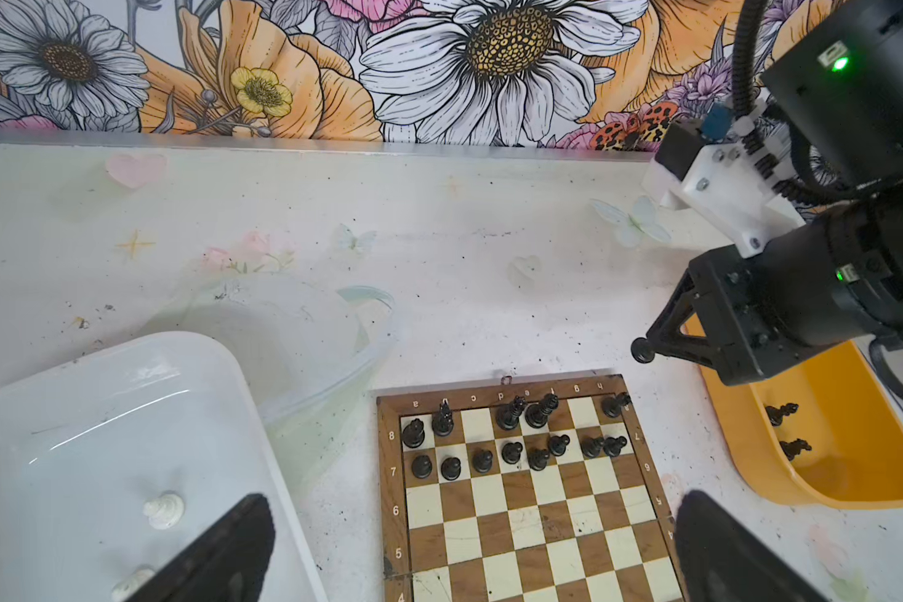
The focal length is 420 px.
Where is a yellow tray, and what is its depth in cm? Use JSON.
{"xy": [847, 482], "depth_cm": 42.1}
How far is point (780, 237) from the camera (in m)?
0.218
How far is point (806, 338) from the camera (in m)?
0.209
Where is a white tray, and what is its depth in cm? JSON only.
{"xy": [62, 414], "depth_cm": 28.0}
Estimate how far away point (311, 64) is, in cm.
46.2
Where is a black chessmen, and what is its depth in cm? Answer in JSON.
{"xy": [511, 451], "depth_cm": 33.7}
